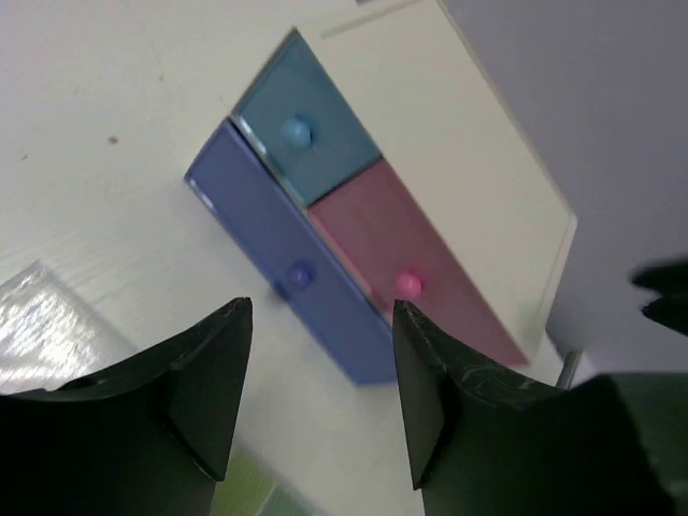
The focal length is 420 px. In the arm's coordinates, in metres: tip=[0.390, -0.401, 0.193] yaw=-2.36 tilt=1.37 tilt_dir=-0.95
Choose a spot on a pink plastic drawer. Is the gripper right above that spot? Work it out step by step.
Pink plastic drawer: at (371, 220)
Where the gripper would land: (169, 374)
Offset right in the image: about 0.068 m
Offset up in the image: about 0.081 m
Image right, in the arm's axes = (cos(yaw), sin(yaw)) = (cos(-2.36), sin(-2.36)) = (-0.710, -0.704)
Image up, in the arm's axes = (-sin(yaw), cos(yaw)) = (0.704, -0.710)
Move = offset right * image right + offset up * image up = 0.068 * (-0.710, -0.704) + 0.081 * (0.704, -0.710) = (0.009, -0.105) m
New position = tip + move = (0.390, -0.401) + (0.009, -0.105) = (0.399, -0.506) m
Distance to move = sqrt(0.009^2 + (-0.105)^2) = 0.105 m
Lined up (within 0.02 m)? 0.105 >= 0.02, so no
